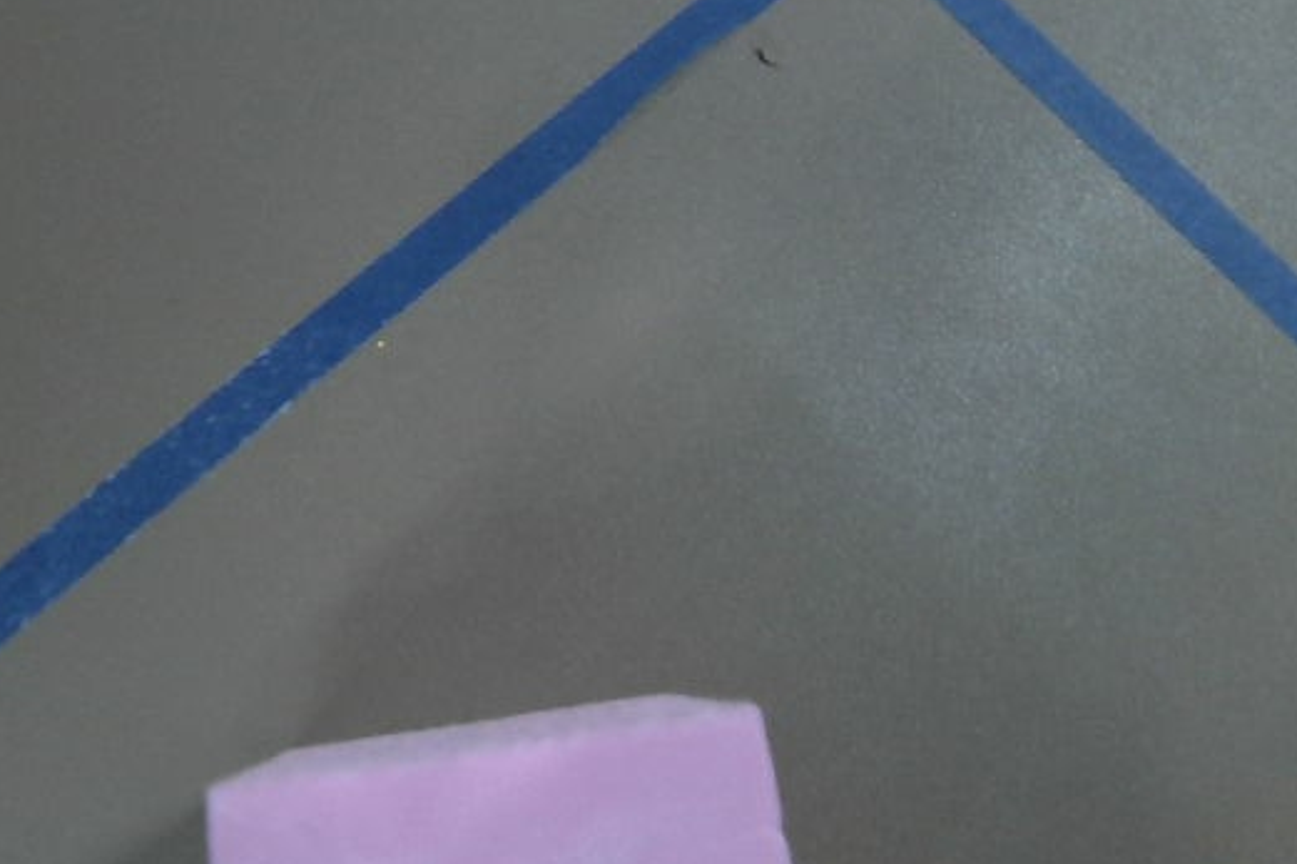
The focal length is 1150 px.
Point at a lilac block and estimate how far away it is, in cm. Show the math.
Pixel: (593, 847)
Edges: (210, 846), (785, 846)
Size in the image = 785 − 210 = 575 px
True size ≈ 6.1 cm
Depth = focal length × true size ÷ size in the image = 1150 × 6.1 ÷ 575 = 12.2 cm
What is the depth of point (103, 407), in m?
0.191
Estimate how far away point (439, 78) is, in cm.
20.7
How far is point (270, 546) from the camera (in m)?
0.187
